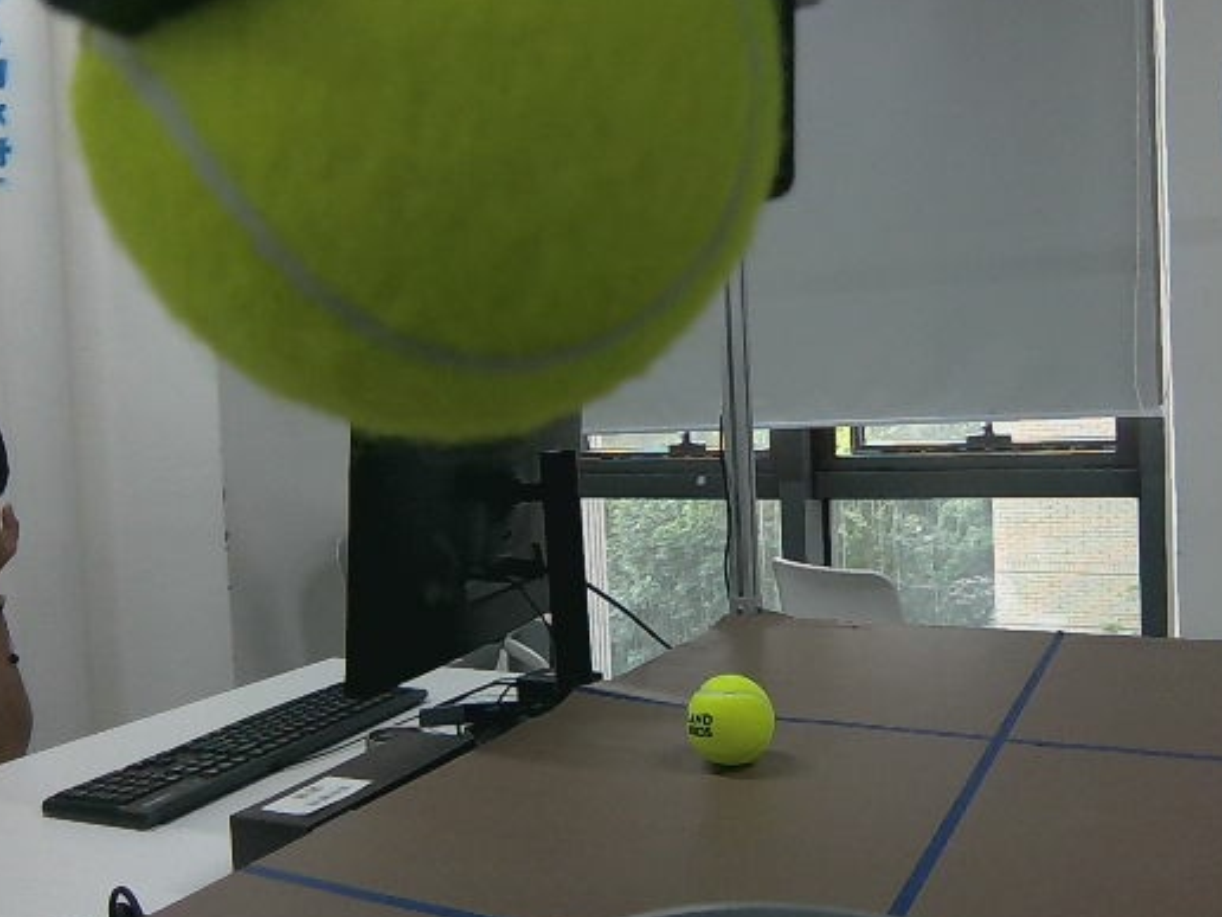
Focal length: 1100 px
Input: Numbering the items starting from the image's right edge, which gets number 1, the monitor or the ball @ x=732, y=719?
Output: the ball
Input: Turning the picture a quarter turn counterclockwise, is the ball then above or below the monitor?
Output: above
